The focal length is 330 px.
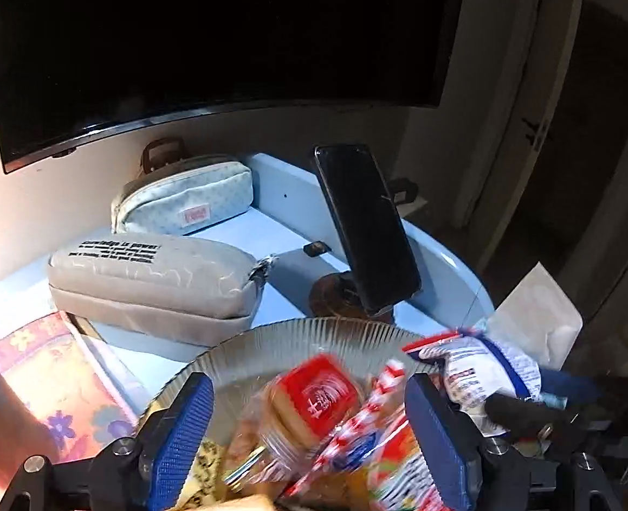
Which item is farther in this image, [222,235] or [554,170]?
[554,170]

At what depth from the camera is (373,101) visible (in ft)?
1.885

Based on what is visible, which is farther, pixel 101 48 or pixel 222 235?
pixel 222 235

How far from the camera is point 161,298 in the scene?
0.237 metres

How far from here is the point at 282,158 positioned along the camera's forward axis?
61.9cm

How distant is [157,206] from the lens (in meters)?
0.359

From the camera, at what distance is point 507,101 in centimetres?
162.3

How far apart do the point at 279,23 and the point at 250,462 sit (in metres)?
0.435

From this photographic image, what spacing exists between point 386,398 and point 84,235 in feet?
1.396

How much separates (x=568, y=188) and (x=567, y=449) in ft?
5.688

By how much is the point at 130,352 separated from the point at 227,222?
0.236 m

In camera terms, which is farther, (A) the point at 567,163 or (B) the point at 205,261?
(A) the point at 567,163

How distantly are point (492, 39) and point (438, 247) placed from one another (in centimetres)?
162.0

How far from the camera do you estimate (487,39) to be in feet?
3.949

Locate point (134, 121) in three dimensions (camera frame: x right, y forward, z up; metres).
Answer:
(-0.171, 0.273, 0.135)

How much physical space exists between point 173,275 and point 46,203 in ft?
0.821

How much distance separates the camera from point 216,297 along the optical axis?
0.237 meters

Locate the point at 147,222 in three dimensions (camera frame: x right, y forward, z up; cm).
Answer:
(-19.3, 35.6, 4.2)

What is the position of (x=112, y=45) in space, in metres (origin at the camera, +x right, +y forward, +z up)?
(-0.173, 0.212, 0.191)

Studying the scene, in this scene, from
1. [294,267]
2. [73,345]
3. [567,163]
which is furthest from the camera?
[567,163]

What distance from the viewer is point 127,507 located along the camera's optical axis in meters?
0.047

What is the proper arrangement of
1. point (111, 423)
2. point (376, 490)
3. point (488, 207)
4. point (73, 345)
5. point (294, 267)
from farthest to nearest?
point (488, 207)
point (294, 267)
point (73, 345)
point (111, 423)
point (376, 490)

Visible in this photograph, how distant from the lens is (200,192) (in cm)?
39.6
